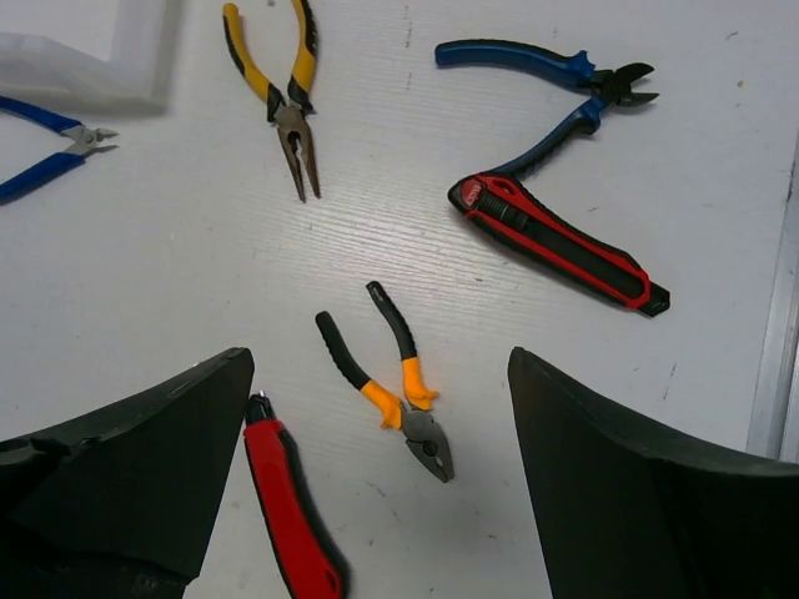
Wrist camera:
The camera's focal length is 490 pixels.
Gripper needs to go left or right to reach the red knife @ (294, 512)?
That's left.
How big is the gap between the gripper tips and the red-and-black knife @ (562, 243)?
207 mm in a straight line.
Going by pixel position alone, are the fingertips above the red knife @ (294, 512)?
Yes.
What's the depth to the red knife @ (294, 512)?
About 325 mm from the camera.
